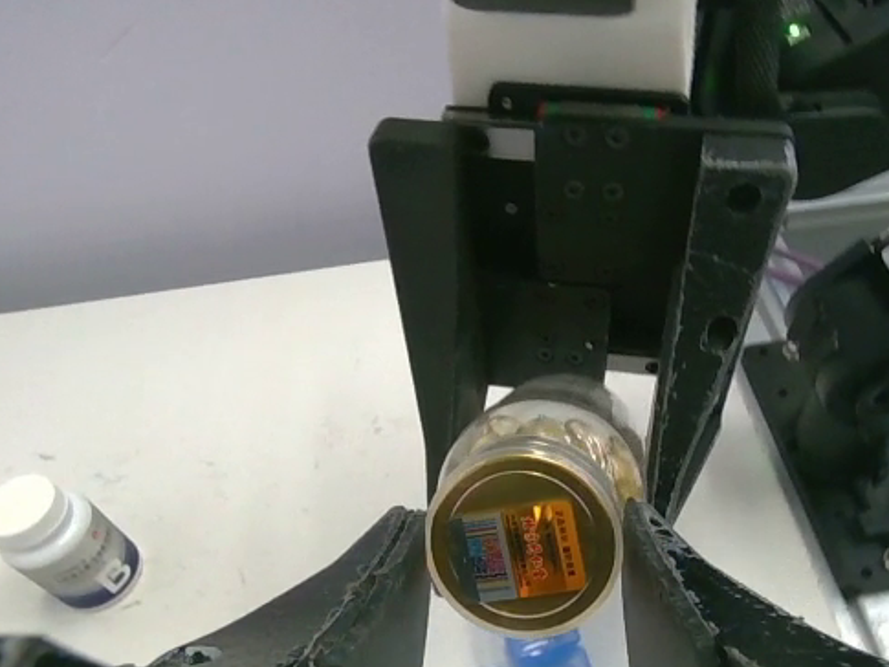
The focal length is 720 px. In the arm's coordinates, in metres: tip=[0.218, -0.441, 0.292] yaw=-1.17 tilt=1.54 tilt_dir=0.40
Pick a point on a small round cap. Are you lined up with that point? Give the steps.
Small round cap: at (26, 506)
Going straight down, the gripper lands at: (527, 523)
Gap right in the picture ≈ -0.284 m
Gap up in the picture ≈ 0.124 m
Picture right, in the arm's axes = (cos(yaw), sin(yaw)) = (cos(-1.17), sin(-1.17)) = (0.390, -0.921)
Picture up, in the arm's axes = (-sin(yaw), cos(yaw)) = (0.921, 0.390)
Move = gap right * picture right + gap up * picture up = -0.284 * (0.390, -0.921) + 0.124 * (0.921, 0.390) = (0.003, 0.310) m
New position = tip + move = (0.218, -0.441) + (0.003, 0.310) = (0.221, -0.131) m
Length of the move = sqrt(0.003^2 + 0.310^2) = 0.310 m
Lined up (within 0.02 m)? 0.310 >= 0.02, so no
